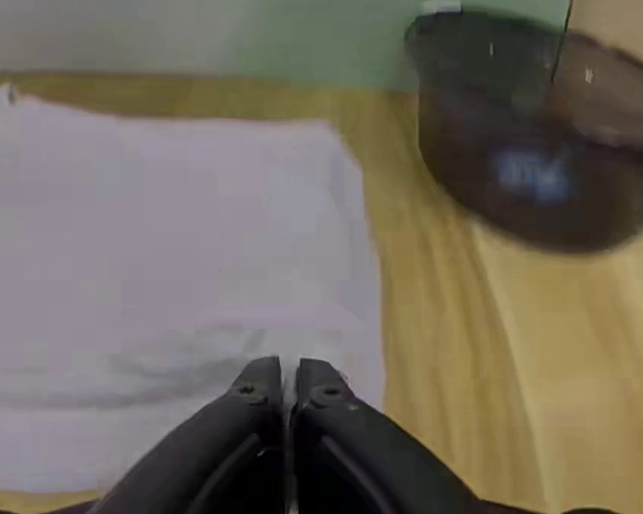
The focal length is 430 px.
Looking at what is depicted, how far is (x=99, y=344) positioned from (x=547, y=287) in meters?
0.36

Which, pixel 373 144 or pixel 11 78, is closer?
pixel 373 144

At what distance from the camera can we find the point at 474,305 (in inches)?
13.34

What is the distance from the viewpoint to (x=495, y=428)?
0.26 m

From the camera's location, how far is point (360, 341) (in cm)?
29.7

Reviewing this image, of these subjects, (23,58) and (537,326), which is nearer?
(537,326)

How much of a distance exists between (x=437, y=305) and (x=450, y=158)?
0.498ft

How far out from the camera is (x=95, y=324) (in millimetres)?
255

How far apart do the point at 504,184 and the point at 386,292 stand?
14.2cm

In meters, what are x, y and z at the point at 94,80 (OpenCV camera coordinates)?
(-0.360, -0.270, 0.581)

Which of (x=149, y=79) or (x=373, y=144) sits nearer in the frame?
(x=373, y=144)

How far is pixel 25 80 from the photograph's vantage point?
0.57 m

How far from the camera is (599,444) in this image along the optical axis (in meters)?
0.25

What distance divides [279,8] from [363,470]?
1.961ft

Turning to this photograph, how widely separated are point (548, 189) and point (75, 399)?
0.38 metres

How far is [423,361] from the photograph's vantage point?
0.983ft

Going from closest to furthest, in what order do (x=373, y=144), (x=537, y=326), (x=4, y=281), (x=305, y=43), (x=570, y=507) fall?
(x=570, y=507) → (x=4, y=281) → (x=537, y=326) → (x=373, y=144) → (x=305, y=43)

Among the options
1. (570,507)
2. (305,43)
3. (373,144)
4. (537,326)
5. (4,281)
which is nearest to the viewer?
(570,507)

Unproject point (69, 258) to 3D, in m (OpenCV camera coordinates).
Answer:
(-0.184, 0.007, 0.284)

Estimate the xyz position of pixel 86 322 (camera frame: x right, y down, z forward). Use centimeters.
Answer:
(-15.0, 4.7, 25.4)

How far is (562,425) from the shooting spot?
10.40 inches

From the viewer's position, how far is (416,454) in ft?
0.24

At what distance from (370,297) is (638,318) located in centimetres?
25.4
